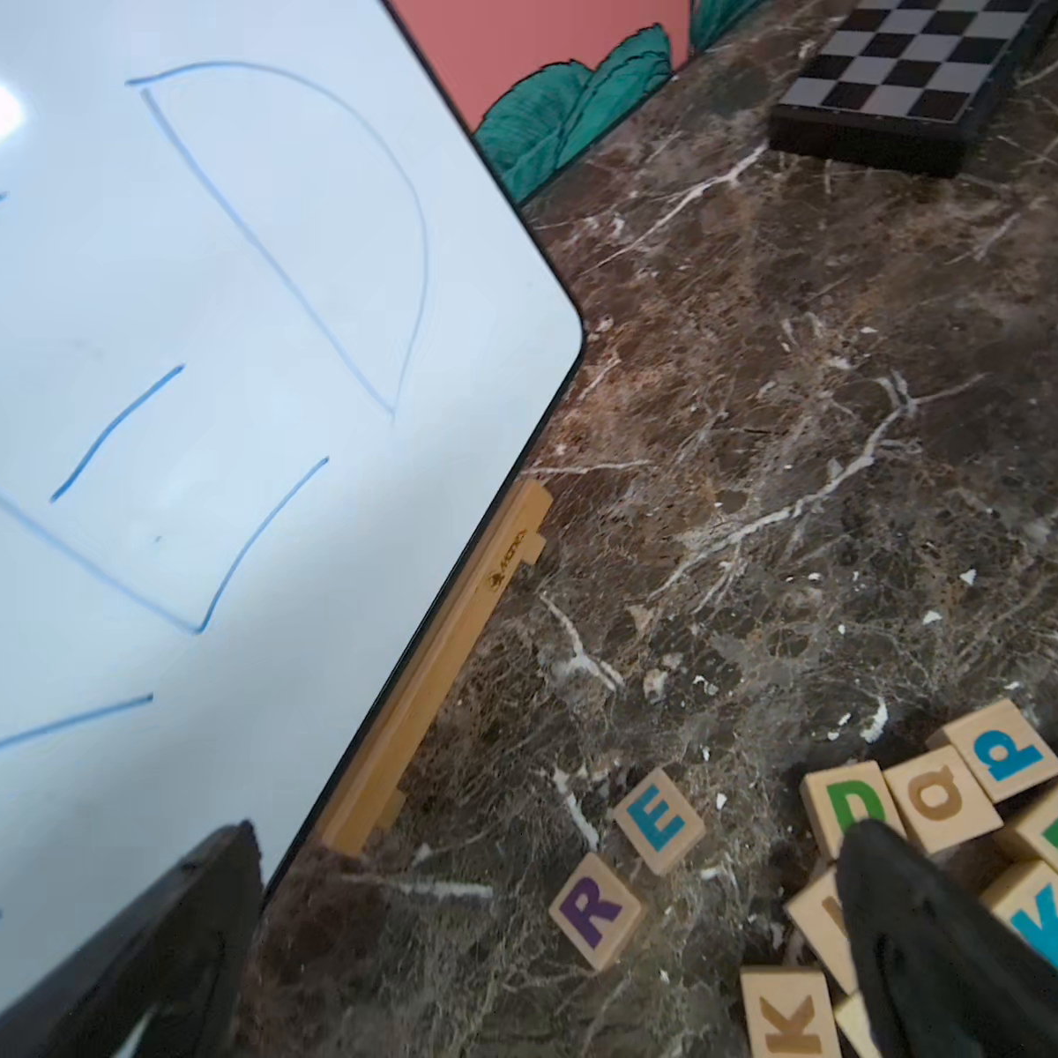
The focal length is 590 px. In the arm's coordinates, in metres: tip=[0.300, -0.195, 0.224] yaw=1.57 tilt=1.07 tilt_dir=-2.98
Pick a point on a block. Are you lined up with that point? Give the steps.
Block: at (657, 817)
Going straight down, the gripper lands at: (676, 898)
Error right in the picture ≈ -0.002 m
Error up in the picture ≈ 0.027 m
Picture right, in the arm's axes = (cos(yaw), sin(yaw)) = (cos(1.57), sin(1.57)) = (0.001, 1.000)
Picture up, in the arm's axes = (-sin(yaw), cos(yaw)) = (-1.000, 0.001)
Move = error right × picture right + error up × picture up = -0.002 × (0.001, 1.000) + 0.027 × (-1.000, 0.001) = (-0.027, -0.002) m
New position = tip + move = (0.300, -0.195) + (-0.027, -0.002) = (0.273, -0.197) m
Distance to move = √((-0.027)² + (-0.002)²) = 0.027 m
Lined up (within 0.02 m)? 0.027 ≥ 0.02, so no
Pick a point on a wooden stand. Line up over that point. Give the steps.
Wooden stand: at (363, 806)
Going straight down, the gripper lands at: (676, 898)
Error right in the picture ≈ -0.129 m
Error up in the picture ≈ 0.033 m
Picture right, in the arm's axes = (cos(yaw), sin(yaw)) = (cos(1.57), sin(1.57)) = (0.001, 1.000)
Picture up, in the arm's axes = (-sin(yaw), cos(yaw)) = (-1.000, 0.001)
Move = error right × picture right + error up × picture up = -0.129 × (0.001, 1.000) + 0.033 × (-1.000, 0.001) = (-0.033, -0.129) m
New position = tip + move = (0.300, -0.195) + (-0.033, -0.129) = (0.267, -0.324) m
Distance to move = √((-0.033)² + (-0.129)²) = 0.133 m
Already lined up (within 0.02 m)? 0.133 ≥ 0.02, so no
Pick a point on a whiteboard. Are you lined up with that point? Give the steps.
Whiteboard: at (145, 350)
Going straight down, the gripper lands at: (676, 898)
Error right in the picture ≈ -0.150 m
Error up in the picture ≈ 0.155 m
Picture right, in the arm's axes = (cos(yaw), sin(yaw)) = (cos(1.57), sin(1.57)) = (0.001, 1.000)
Picture up, in the arm's axes = (-sin(yaw), cos(yaw)) = (-1.000, 0.001)
Move = error right × picture right + error up × picture up = -0.150 × (0.001, 1.000) + 0.155 × (-1.000, 0.001) = (-0.155, -0.150) m
New position = tip + move = (0.300, -0.195) + (-0.155, -0.150) = (0.145, -0.345) m
Distance to move = √((-0.155)² + (-0.150)²) = 0.216 m
Lined up (within 0.02 m)? 0.216 ≥ 0.02, so no
